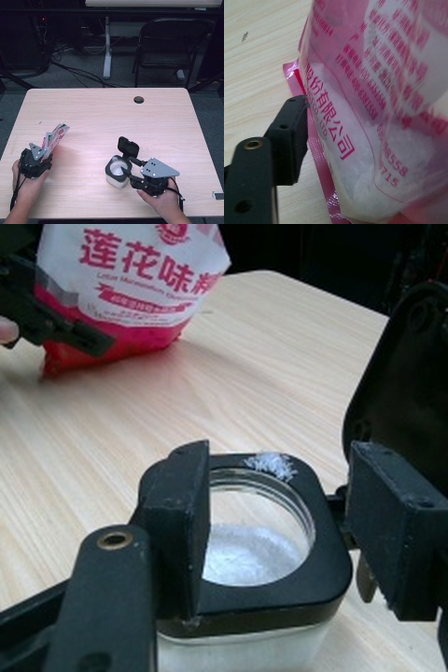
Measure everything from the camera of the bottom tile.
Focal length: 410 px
What distance separates pixel column 144, row 375 from the camera? Spell it out.
=> three hundred eighty-eight millimetres
what is distance between pixel column 151, row 527 and pixel column 153, row 389
Spell it out.
=> three hundred nine millimetres
Compared to pixel column 153, row 389, how much farther from the lens is pixel column 318, row 292? Spell it out.
=> two hundred forty-six millimetres
Which is further off, pixel column 437, row 551 or pixel column 83, row 523?
=> pixel column 83, row 523
Pixel column 413, row 471 — depth? Spell it out.
=> eighty-four millimetres
depth of pixel column 151, row 527
Spell it out.
=> seventy-four millimetres
